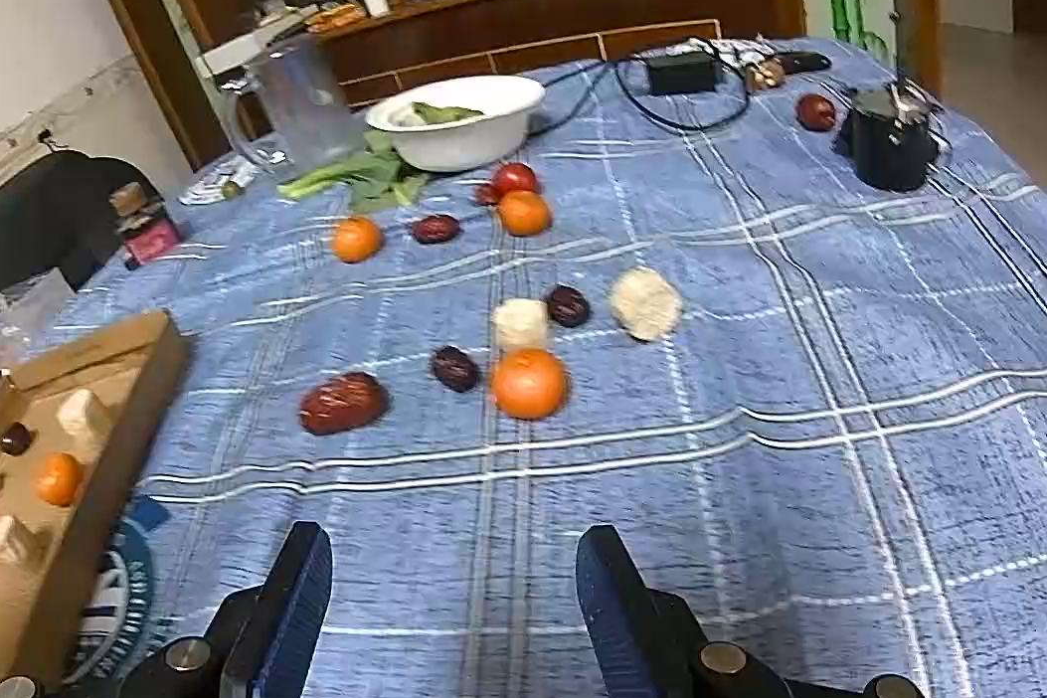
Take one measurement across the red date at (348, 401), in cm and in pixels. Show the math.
Actual size ≈ 4.6 cm
Opposite edges: (298, 414), (387, 392)
Apparent size = √((387 - 298)² + (414 - 392)²) = 92 px
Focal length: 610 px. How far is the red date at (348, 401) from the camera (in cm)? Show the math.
Depth = focal length × actual size / apparent size = 610 × 4.6 / 92 = 30.5 cm
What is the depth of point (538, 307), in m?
0.31
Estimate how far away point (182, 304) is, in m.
0.47
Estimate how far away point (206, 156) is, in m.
1.54
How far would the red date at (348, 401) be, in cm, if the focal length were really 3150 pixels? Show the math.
Depth = focal length × actual size / apparent size = 3150 × 4.6 / 92 = 157.5 cm
